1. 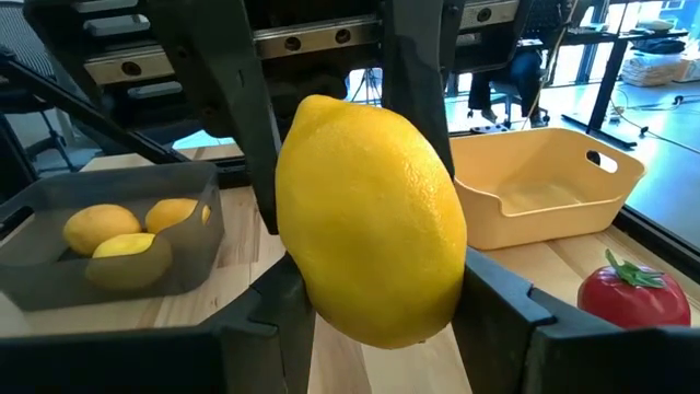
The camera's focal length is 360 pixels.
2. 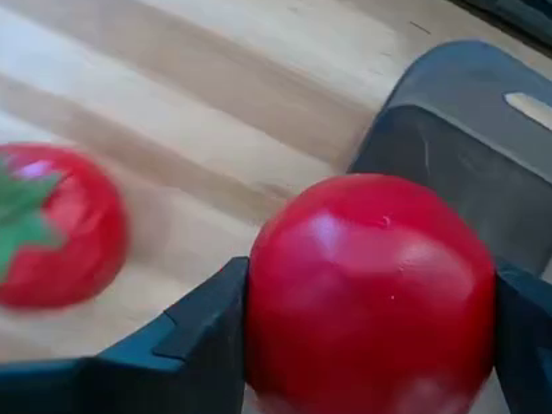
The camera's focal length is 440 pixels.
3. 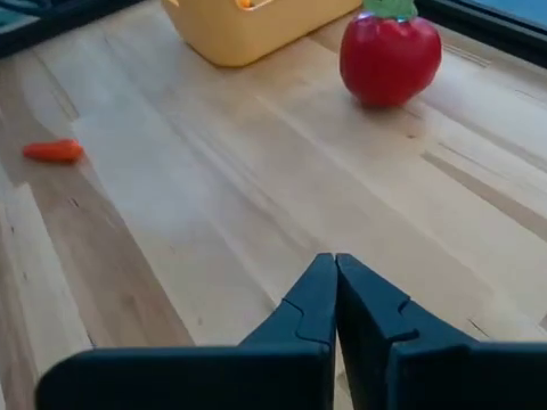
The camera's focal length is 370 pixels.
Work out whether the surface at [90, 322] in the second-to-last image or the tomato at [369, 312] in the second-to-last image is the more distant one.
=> The surface at [90, 322] in the second-to-last image.
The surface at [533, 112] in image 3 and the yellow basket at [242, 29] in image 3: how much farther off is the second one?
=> 5.5 cm.
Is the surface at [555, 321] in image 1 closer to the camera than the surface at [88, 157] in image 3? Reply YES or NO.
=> YES.
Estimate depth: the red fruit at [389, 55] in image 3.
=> 22.9 cm.
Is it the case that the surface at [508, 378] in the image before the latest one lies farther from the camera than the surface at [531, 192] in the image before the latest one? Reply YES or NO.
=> NO.
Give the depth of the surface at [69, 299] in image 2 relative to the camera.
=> 17.7 cm.
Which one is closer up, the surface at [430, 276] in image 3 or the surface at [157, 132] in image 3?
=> The surface at [430, 276] in image 3.
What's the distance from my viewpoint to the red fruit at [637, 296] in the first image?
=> 24.2 cm.
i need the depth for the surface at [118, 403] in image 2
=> 4.8 cm.
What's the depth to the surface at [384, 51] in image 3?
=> 22.9 cm.
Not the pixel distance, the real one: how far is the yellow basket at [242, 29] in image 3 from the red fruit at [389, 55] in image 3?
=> 13.1 cm.
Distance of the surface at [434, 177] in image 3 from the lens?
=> 22.8 cm.
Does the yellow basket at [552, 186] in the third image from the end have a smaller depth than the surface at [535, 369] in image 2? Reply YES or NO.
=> NO.
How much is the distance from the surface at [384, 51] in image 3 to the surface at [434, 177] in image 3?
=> 8.6 cm.
